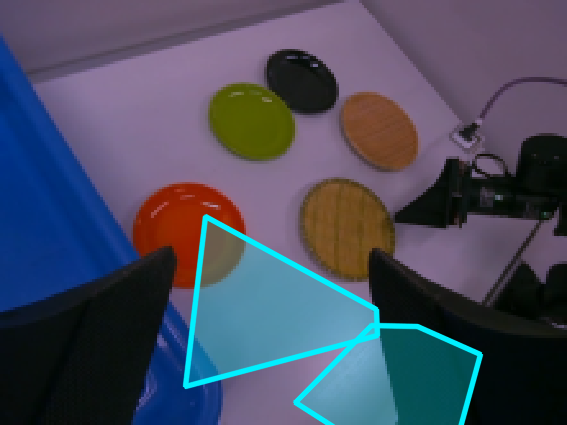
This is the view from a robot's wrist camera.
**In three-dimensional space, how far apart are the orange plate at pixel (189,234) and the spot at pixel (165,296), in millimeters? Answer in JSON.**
{"answer_mm": 353}

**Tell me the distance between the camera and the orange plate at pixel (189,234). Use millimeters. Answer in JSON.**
{"answer_mm": 481}

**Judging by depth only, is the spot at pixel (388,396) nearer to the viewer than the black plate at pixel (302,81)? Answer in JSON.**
{"answer": true}

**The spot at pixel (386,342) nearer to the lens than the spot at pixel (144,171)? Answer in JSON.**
{"answer": true}

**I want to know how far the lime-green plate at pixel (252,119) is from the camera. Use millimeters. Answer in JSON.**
{"answer_mm": 594}

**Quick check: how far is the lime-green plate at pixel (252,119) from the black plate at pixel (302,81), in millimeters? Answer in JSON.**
{"answer_mm": 156}

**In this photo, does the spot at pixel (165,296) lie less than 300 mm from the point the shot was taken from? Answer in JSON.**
{"answer": true}

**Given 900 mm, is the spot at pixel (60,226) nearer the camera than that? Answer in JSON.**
{"answer": true}

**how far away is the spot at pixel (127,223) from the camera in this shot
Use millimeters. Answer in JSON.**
{"answer_mm": 462}

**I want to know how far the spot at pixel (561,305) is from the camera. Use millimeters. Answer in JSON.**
{"answer_mm": 557}

